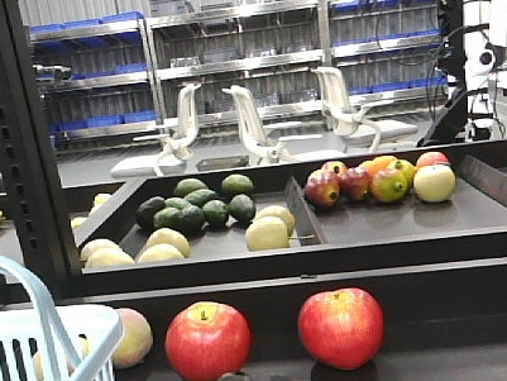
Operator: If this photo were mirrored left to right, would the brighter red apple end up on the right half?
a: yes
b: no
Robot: b
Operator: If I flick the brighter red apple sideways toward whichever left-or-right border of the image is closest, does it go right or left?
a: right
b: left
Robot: a
